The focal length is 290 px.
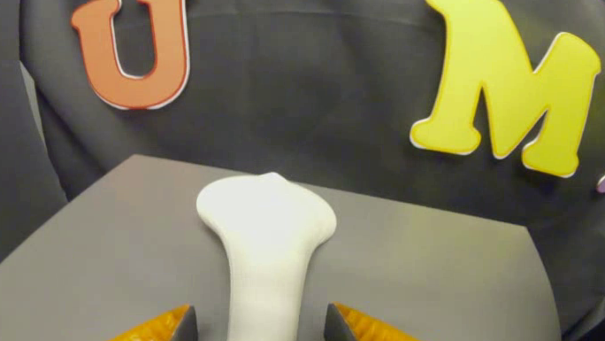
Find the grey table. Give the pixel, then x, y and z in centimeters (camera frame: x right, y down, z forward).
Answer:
(106, 247), at (-14.1, 6.2, 16.4)

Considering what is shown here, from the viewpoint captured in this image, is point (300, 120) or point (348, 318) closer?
point (348, 318)

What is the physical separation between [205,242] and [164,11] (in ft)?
1.395

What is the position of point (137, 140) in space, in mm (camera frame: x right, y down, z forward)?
(-319, -76, 490)

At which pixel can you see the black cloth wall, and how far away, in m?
(309, 72), 0.398 m

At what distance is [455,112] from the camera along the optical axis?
0.381 m

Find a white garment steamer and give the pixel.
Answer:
(261, 247)

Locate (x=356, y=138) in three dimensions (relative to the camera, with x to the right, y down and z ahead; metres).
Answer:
(0.087, -0.059, 0.445)

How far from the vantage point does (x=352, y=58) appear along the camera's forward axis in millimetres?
379

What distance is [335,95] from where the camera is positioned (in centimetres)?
41.3

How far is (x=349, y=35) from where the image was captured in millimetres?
361

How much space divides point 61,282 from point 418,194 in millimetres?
515

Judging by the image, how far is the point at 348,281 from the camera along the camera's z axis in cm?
16.9

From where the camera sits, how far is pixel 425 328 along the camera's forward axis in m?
0.135

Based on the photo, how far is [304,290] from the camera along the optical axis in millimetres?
162

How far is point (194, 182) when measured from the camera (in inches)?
10.03

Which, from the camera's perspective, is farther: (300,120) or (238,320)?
(300,120)

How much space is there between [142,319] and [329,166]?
1.301 feet

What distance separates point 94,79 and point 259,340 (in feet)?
1.910

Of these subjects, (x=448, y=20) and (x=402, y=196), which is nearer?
(x=448, y=20)
